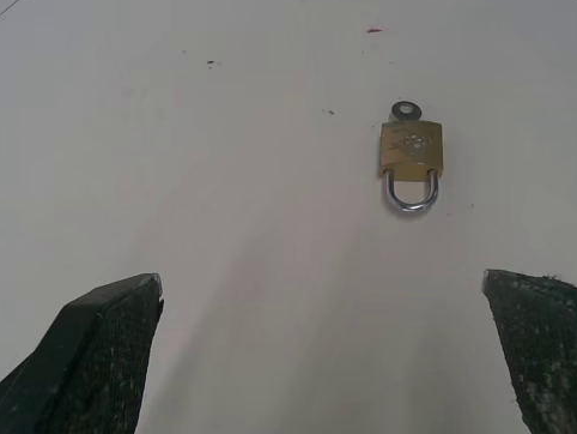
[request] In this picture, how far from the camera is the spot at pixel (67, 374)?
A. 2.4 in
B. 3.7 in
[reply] A
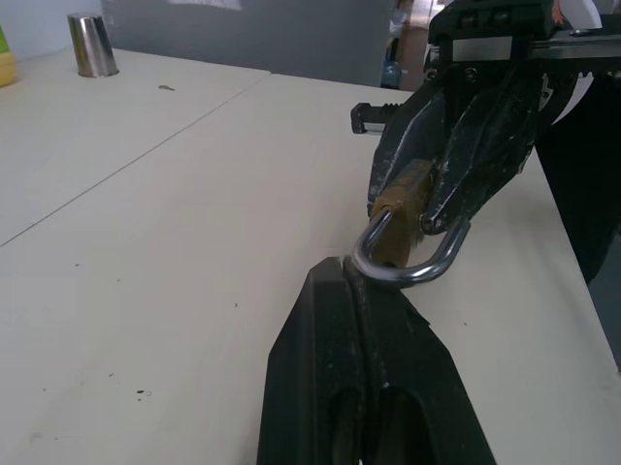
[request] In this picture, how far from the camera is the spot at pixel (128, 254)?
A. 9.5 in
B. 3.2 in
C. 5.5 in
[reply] A
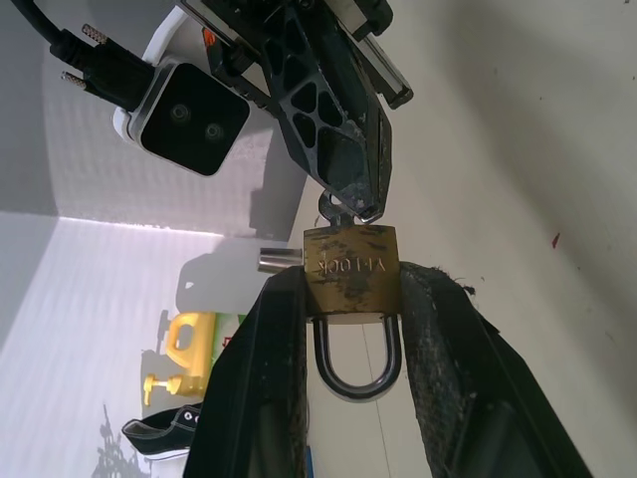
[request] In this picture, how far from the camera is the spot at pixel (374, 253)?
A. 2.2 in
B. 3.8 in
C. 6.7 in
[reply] B
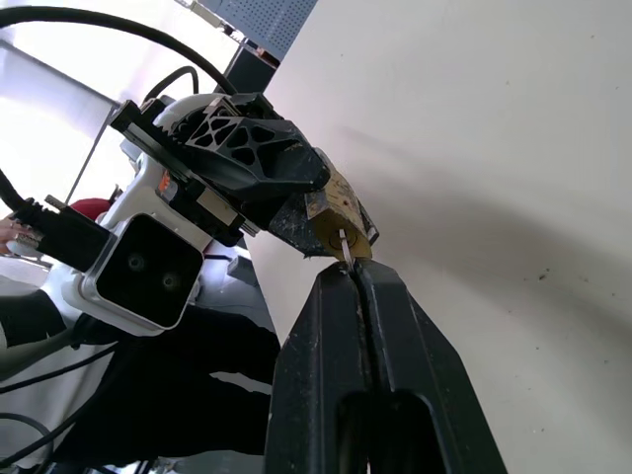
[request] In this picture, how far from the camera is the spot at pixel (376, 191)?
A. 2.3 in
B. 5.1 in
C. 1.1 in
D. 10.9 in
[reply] D
